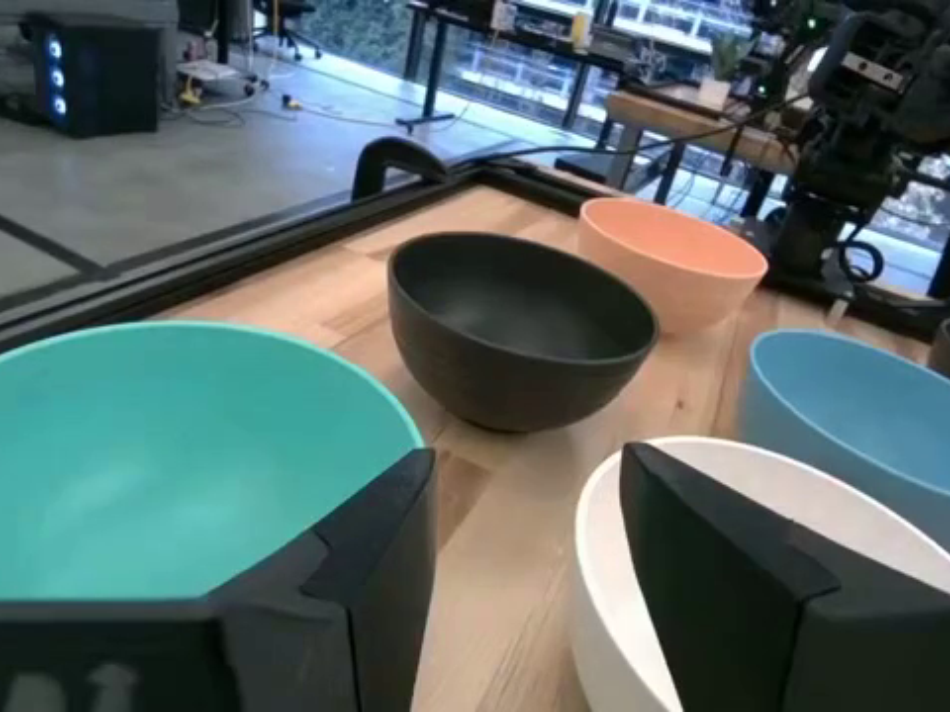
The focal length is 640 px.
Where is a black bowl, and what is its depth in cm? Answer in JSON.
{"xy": [525, 329], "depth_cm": 40.5}
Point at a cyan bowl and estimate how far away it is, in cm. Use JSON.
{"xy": [119, 461], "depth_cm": 23.4}
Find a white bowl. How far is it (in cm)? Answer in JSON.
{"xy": [626, 679], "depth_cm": 17.0}
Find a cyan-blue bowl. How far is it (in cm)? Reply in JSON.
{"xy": [846, 406], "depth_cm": 39.9}
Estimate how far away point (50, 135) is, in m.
3.124
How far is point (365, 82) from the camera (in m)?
5.531
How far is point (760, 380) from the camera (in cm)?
32.0
